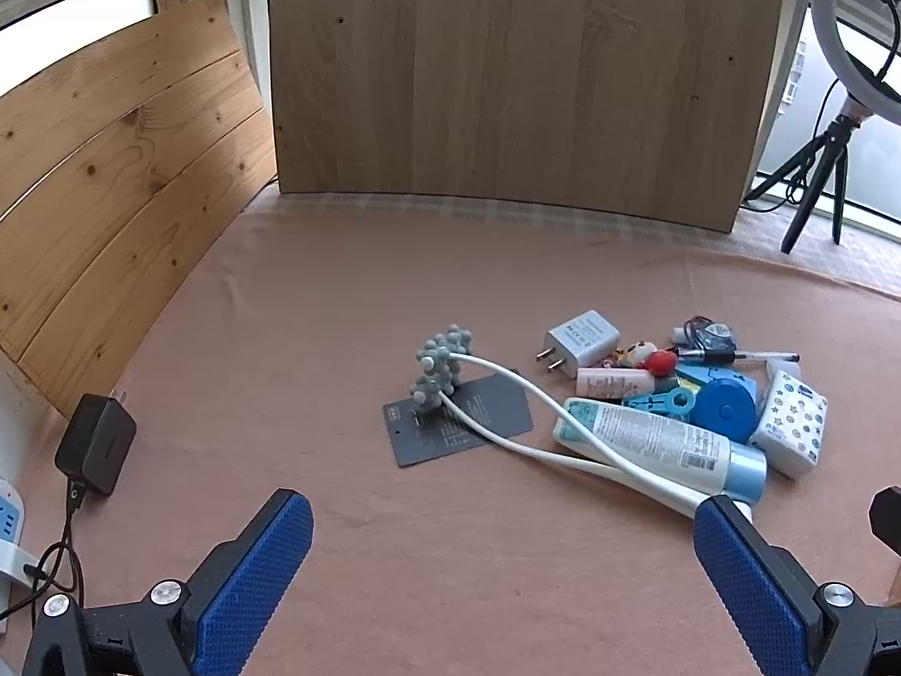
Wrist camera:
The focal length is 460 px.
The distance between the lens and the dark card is 0.303 metres.
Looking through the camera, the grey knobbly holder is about 0.280 metres away.
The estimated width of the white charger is 0.053 metres.
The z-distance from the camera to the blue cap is 0.257 metres.
